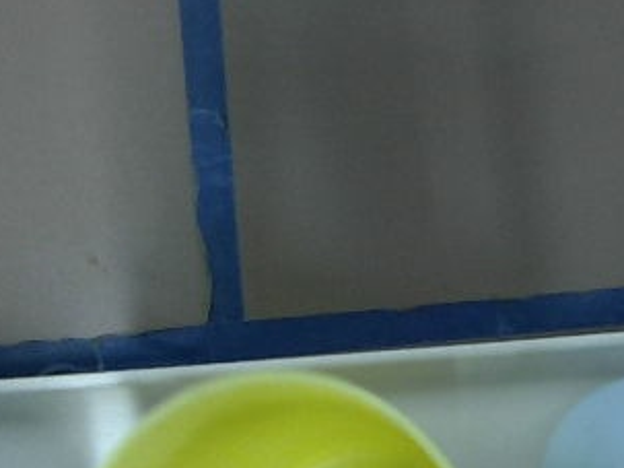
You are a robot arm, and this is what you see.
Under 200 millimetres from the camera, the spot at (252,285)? no
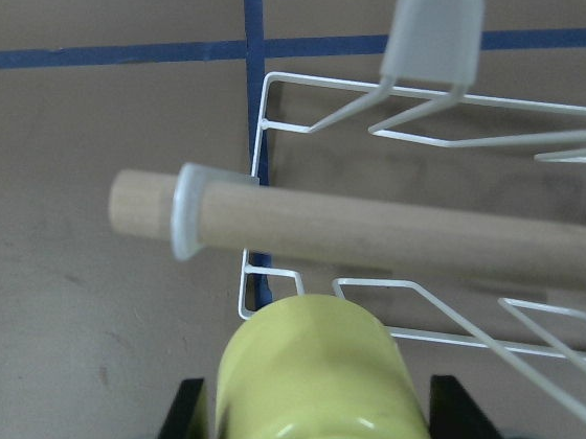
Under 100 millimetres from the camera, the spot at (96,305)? no
